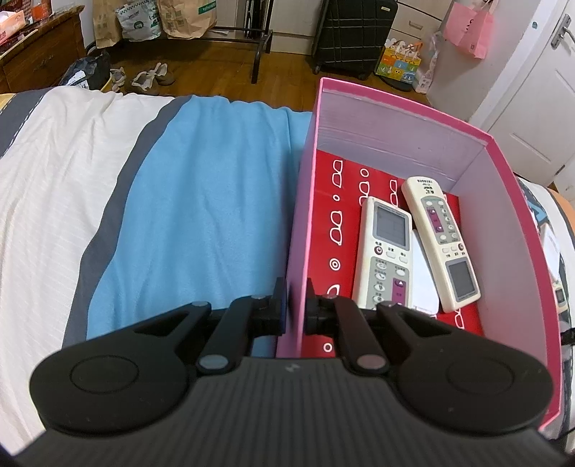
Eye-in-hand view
Report the depth value at pixel (x=329, y=97). No need to be exact. -> 230 mm
distance camera the bed at (x=201, y=201)
No need to be exact. -> 255 mm
am i right that pixel (x=216, y=57) is further from camera than the pink box at (x=501, y=201)
(yes/no) -> yes
Quick one: depth of pixel (x=281, y=51)? No need to be exact. -> 1359 mm
